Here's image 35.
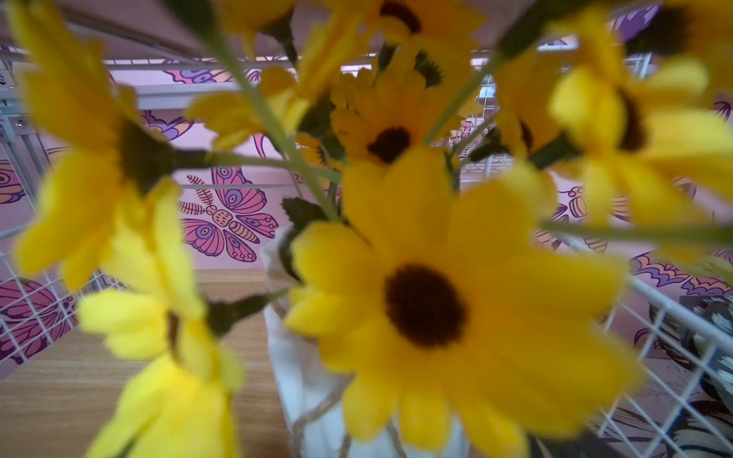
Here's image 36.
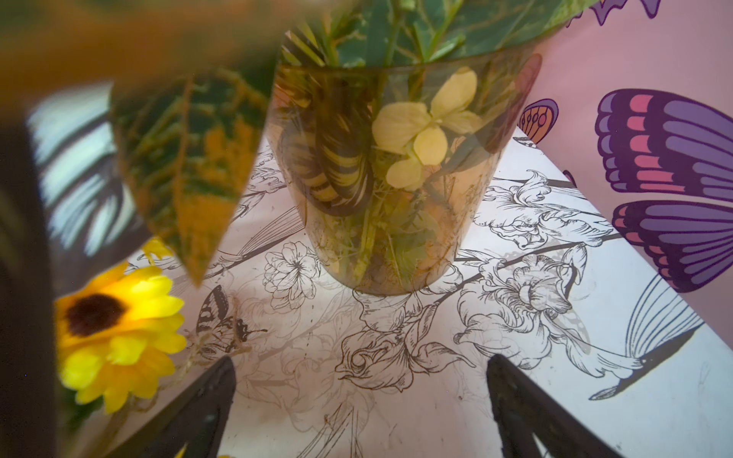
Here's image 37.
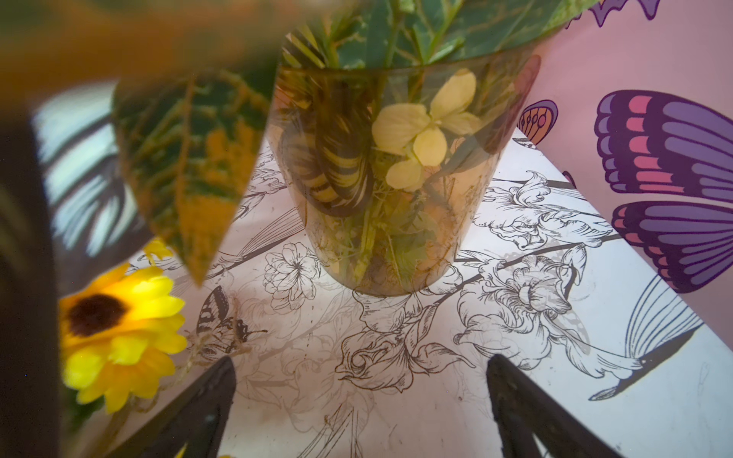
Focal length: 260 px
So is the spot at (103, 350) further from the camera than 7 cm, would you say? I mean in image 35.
yes
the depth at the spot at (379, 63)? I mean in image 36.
Looks like 8.1 cm.
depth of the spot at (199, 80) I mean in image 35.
That's 39.4 cm.
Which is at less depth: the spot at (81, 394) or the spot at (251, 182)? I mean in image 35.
Looks like the spot at (81, 394).
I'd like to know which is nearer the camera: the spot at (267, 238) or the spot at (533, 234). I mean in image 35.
Closer: the spot at (533, 234)
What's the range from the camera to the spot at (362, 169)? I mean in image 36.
11.5 cm.
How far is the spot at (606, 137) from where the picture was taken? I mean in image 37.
Approximately 26.7 cm.
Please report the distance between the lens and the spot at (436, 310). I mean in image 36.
The camera is 19.8 cm from the spot at (436, 310).
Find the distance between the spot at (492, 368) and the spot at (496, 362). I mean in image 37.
Best guess: 0.5 cm.
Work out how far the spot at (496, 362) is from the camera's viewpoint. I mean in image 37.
Looks like 9.0 cm.
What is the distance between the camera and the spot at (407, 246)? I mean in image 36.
Maybe 15.9 cm.
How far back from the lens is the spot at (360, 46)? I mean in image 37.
Somewhere near 7.9 cm.
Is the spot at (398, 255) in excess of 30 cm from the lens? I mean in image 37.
no
